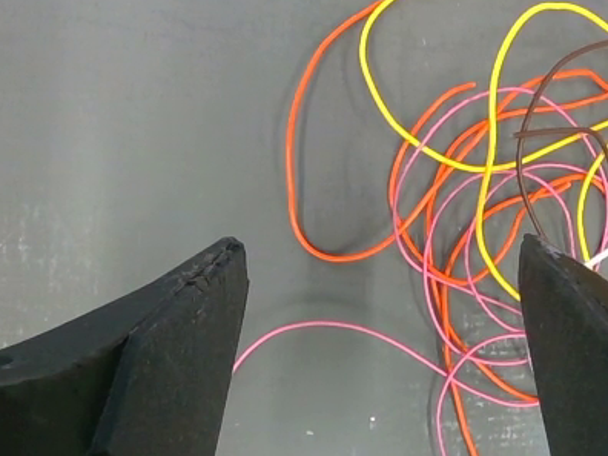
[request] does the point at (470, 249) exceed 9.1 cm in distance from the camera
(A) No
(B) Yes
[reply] B
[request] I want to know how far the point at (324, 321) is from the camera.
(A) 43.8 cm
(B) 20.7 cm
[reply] B
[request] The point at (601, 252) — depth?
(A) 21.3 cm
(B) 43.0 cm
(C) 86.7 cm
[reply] A
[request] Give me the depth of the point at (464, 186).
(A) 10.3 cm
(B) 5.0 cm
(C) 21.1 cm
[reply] C
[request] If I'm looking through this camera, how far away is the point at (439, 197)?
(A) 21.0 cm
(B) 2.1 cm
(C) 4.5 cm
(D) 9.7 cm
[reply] A
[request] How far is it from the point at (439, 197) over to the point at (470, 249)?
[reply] 2.2 cm
